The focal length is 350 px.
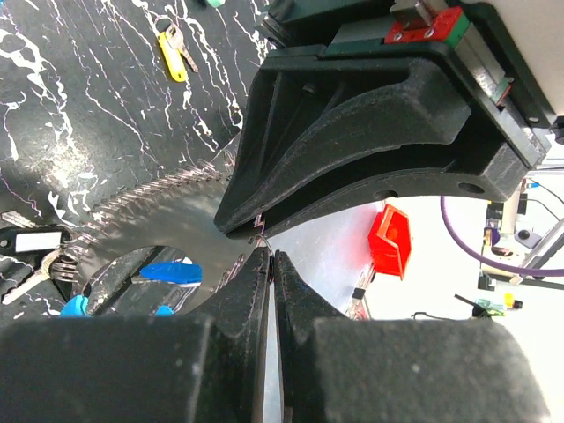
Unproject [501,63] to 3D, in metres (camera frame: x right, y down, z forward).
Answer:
(0.057, -0.038, 0.086)

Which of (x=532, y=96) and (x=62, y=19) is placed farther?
(x=62, y=19)

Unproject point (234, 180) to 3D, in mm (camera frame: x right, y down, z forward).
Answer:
(-20, -16, 166)

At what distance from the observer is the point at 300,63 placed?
0.124 meters

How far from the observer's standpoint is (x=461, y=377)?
0.030 m

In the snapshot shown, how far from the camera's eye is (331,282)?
74.5 centimetres

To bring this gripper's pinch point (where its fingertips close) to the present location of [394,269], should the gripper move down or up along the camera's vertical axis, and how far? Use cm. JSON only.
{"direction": "down", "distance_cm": 13.4}

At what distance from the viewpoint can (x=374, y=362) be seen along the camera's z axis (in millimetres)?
31

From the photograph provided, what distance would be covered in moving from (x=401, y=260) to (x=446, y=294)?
1.642 metres

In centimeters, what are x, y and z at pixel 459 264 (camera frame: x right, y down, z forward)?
(135.6, 37.2, 252.5)

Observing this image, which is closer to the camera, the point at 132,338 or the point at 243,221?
the point at 132,338

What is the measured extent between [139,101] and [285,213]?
245 millimetres

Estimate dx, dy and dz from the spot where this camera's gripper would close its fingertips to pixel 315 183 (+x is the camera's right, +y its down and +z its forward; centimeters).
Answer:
(1.9, -3.1, -0.1)

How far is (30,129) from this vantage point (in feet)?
0.843

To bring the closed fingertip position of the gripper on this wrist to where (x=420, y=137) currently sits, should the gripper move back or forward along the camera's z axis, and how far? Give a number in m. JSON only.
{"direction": "back", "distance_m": 0.058}

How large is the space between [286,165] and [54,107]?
238mm

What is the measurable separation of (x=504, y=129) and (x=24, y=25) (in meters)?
0.313

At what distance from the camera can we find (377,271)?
100.6cm

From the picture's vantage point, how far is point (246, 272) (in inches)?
4.36

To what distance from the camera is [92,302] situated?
0.319 m

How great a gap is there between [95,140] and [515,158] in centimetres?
30.6

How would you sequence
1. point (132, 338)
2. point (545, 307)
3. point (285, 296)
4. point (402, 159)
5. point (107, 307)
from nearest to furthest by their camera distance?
point (132, 338) < point (285, 296) < point (402, 159) < point (107, 307) < point (545, 307)

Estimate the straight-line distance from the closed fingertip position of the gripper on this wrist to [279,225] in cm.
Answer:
1.7

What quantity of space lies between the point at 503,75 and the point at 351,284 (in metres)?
0.794

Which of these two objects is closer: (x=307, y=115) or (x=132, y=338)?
(x=132, y=338)

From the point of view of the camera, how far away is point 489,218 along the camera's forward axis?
2941 mm

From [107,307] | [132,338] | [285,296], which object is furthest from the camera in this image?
[107,307]
